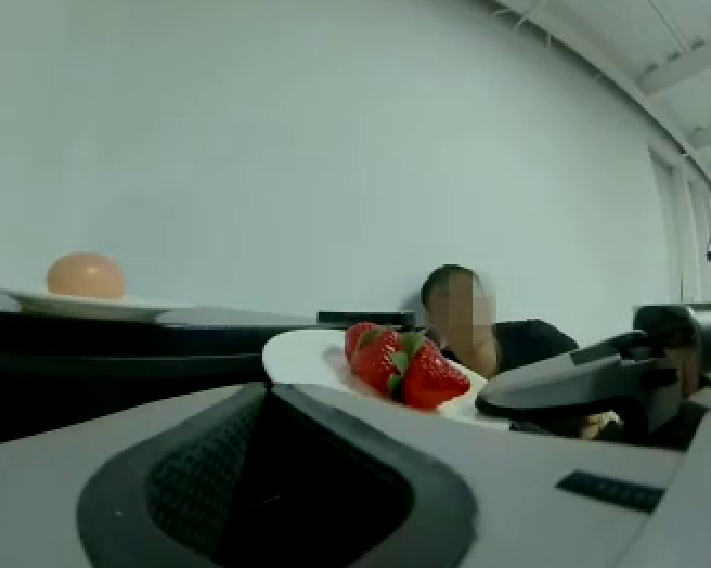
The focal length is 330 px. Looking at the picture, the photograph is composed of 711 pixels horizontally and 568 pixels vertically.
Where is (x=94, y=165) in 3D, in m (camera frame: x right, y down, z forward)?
(-0.749, -0.328, 0.706)

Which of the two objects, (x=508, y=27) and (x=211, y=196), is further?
(x=508, y=27)

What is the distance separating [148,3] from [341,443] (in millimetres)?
1405

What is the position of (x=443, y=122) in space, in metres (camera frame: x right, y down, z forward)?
(0.402, -0.670, 1.315)

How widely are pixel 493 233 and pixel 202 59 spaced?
1.354 meters

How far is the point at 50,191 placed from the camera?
2.000 ft

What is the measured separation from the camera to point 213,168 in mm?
890

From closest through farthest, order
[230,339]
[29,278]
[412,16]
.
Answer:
[230,339], [29,278], [412,16]

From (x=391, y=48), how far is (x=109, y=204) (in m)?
1.275

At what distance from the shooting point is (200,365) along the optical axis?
7.79 inches

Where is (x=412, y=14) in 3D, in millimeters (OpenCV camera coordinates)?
(349, -1252, 1272)

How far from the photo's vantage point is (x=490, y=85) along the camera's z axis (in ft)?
4.829

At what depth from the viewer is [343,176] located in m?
1.100

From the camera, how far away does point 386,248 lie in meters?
1.182

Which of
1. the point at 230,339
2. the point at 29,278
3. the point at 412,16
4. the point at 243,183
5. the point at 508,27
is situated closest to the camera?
the point at 230,339

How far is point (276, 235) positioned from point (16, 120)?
80.7 centimetres

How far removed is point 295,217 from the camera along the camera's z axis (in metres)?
1.024

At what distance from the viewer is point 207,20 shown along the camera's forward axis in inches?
33.32

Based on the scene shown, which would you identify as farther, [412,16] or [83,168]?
[412,16]

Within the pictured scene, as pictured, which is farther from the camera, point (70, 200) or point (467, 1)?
point (467, 1)

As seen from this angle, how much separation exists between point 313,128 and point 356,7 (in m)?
0.680

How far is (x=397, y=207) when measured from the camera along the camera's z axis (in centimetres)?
120.3

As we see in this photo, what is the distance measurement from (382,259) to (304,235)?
0.299m
